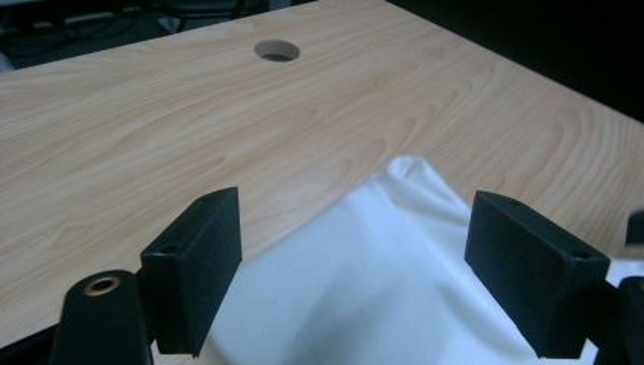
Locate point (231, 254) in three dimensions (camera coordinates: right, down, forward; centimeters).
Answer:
(-2.5, 2.0, 9.2)

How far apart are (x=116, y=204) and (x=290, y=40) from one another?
0.267 meters

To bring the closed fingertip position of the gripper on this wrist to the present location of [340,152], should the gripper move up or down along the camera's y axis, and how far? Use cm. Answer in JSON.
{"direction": "up", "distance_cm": 3.2}

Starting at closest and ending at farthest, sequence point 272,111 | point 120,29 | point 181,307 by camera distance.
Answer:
point 181,307
point 272,111
point 120,29

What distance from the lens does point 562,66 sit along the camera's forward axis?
1.443 feet

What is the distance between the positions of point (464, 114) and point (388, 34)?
172 mm

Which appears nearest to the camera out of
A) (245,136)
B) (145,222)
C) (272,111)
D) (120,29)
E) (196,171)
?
(145,222)

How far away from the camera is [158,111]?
26.8cm

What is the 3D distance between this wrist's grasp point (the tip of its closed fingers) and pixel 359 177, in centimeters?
13.8

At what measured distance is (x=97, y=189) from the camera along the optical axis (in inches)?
8.28

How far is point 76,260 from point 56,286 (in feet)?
0.050

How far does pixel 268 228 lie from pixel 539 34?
468 millimetres

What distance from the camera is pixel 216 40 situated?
0.358 metres

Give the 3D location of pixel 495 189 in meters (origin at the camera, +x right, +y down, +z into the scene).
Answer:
(0.138, 0.005, 0.260)

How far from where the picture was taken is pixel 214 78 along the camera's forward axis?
12.19 inches

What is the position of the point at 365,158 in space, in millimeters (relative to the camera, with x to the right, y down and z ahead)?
(34, -19, 263)

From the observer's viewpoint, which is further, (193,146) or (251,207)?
(193,146)

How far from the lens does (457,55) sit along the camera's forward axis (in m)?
0.414

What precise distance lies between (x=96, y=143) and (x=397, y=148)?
0.230 meters

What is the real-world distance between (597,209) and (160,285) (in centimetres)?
32.0

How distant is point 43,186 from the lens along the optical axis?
8.13 inches

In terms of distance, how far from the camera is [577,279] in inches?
2.52

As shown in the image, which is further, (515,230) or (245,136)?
(245,136)

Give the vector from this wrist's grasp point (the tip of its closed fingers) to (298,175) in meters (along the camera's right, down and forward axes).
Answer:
(-0.027, -0.013, 0.129)

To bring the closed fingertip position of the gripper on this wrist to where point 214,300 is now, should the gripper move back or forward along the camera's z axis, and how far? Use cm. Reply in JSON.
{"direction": "back", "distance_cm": 3.3}

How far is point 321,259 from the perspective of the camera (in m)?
0.171

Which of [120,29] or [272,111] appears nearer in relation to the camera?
[272,111]
